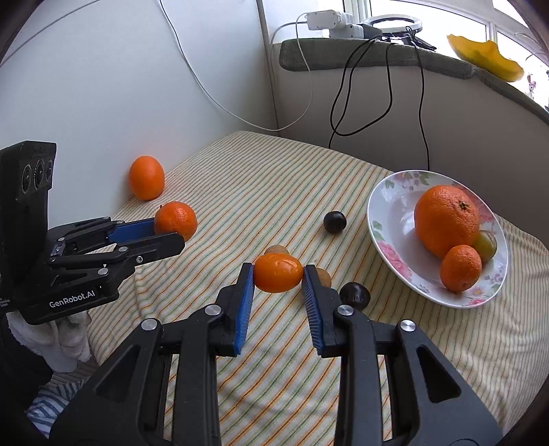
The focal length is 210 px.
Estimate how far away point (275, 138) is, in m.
0.385
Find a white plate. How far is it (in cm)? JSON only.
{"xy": [391, 202], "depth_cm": 20.6}
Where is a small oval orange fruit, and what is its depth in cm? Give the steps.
Position in the image: (277, 271)
Edge pixels: (278, 253), (278, 292)
Size in the image = 292 - 253 = 39 px
Real size ≈ 2.2 cm
Depth = focal length · real size / size in the image = 210 · 2.2 / 39 = 11.8 cm
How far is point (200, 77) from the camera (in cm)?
33.3
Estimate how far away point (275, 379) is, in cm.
12.2
